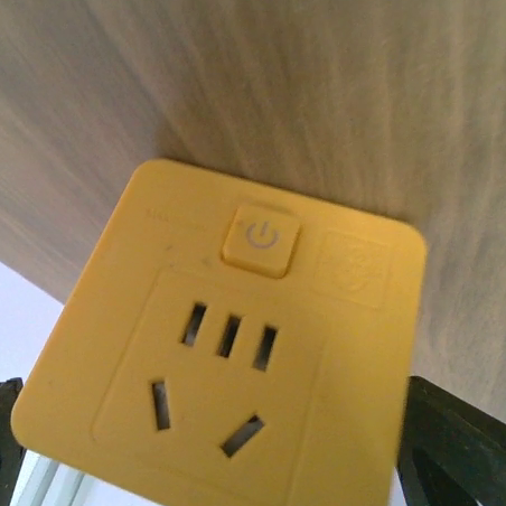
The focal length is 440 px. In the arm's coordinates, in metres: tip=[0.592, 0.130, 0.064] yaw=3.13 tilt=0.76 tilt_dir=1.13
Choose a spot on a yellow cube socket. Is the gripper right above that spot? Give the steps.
Yellow cube socket: pixel (222, 368)
Going straight down, the gripper lands at: (265, 242)
Error right in the picture: about 0.002 m
Error up in the picture: about 0.027 m (measured parallel to the ground, though from here the point appears below the landing spot)
Picture right, in the arm's axes = (cos(yaw), sin(yaw)) = (cos(3.13), sin(3.13)) = (-1.000, 0.012)
Picture up, in the arm's axes = (-sin(yaw), cos(yaw)) = (-0.012, -1.000)
Move = error right * picture right + error up * picture up = 0.002 * (-1.000, 0.012) + 0.027 * (-0.012, -1.000) = (-0.002, -0.027) m
Target = tip + move = (0.592, 0.130) + (-0.002, -0.027) = (0.590, 0.103) m
Distance to move = sqrt((-0.002)^2 + (-0.027)^2) = 0.027 m
Lined up (within 0.02 m)? 0.027 >= 0.02, so no
